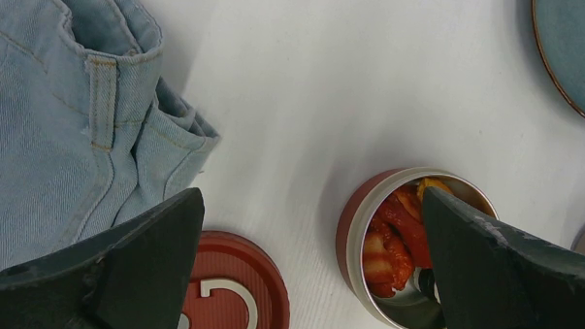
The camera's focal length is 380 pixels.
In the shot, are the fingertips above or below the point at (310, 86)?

below

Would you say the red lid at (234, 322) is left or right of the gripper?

left

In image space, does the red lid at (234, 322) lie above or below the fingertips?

below

